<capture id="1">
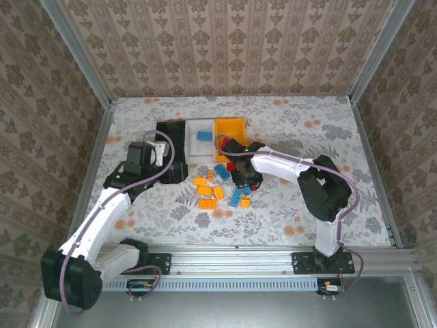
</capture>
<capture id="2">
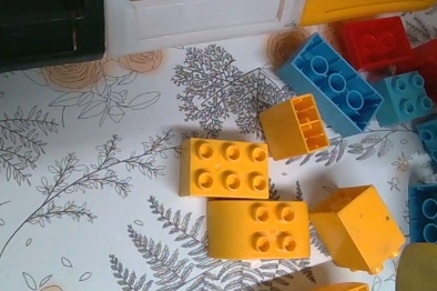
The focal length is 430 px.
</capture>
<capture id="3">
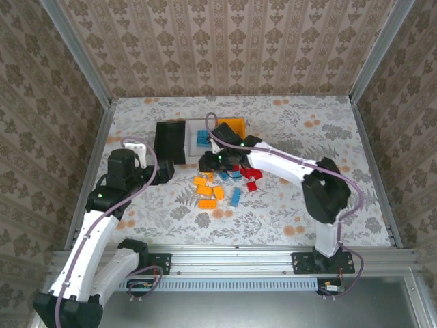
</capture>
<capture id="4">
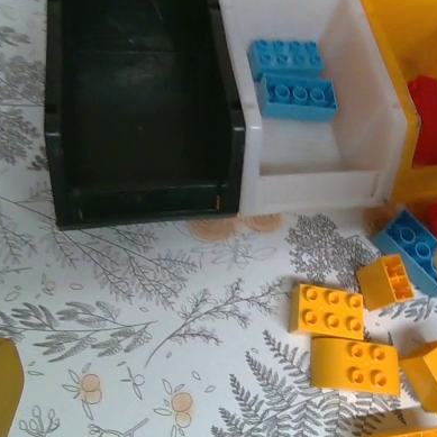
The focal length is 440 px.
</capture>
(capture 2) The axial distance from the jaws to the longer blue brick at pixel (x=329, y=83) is 18.2 centimeters.
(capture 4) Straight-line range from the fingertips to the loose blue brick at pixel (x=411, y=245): 28.5 centimeters.
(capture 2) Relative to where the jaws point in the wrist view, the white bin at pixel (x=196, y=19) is 1.2 centimeters up.
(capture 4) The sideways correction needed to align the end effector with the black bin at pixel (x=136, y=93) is 8.0 centimeters to the left.
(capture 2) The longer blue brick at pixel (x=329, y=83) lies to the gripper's right.
